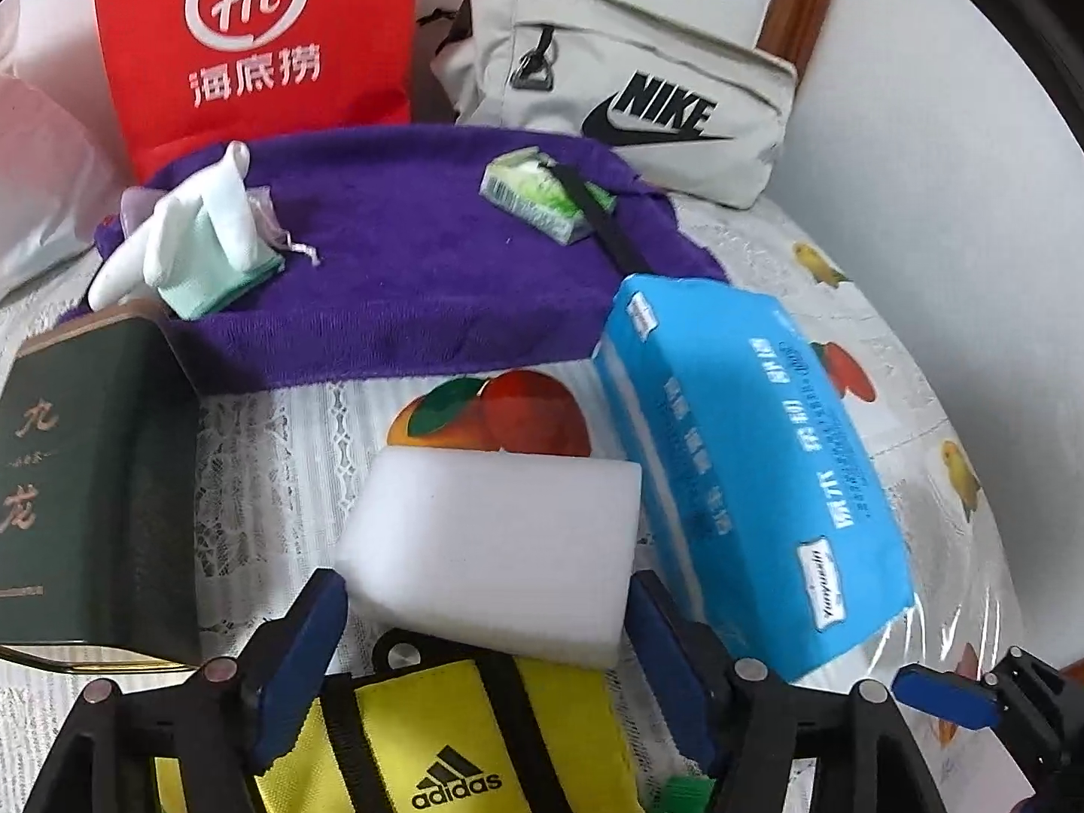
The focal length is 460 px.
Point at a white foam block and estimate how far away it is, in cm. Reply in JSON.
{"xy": [493, 543], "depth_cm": 11.4}
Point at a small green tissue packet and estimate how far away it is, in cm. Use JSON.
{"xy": [538, 193], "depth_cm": 25.0}
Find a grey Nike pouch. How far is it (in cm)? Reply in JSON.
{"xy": [628, 99], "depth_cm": 26.8}
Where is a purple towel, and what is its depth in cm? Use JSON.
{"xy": [418, 280], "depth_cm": 22.2}
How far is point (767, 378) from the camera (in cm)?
14.2
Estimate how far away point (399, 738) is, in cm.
11.0
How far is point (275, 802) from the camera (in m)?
0.09
